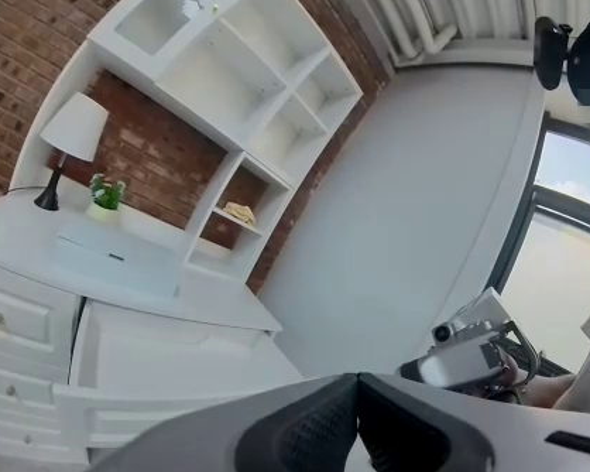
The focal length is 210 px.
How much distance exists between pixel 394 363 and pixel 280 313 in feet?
2.400

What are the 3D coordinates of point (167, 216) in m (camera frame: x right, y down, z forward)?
(-0.632, -0.105, 1.047)

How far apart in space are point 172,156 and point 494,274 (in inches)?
63.30

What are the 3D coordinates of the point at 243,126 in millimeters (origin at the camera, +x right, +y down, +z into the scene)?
(-251, -503, 983)

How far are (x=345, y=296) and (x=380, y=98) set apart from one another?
153.2cm

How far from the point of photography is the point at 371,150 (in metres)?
1.264

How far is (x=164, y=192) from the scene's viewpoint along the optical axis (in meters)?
1.010

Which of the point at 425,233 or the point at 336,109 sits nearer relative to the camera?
the point at 425,233

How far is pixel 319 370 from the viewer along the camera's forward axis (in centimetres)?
87.7

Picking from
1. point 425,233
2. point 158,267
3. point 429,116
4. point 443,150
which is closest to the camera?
point 158,267

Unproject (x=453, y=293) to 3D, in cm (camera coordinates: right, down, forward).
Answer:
(57.3, 19.9, 61.4)

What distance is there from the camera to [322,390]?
0.247 ft

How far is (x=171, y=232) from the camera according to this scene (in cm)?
99.6

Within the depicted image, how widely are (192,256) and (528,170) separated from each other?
1.518 metres

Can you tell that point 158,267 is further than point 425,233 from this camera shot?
No

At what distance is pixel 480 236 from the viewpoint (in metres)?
0.620

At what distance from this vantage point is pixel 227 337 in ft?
2.102

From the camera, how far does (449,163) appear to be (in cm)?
84.7

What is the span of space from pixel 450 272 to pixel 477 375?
0.705 metres

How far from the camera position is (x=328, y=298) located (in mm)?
1020

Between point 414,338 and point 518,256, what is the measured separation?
2.445 ft

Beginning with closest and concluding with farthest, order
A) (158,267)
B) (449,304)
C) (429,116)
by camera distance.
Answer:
(449,304) < (158,267) < (429,116)

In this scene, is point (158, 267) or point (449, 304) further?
point (158, 267)
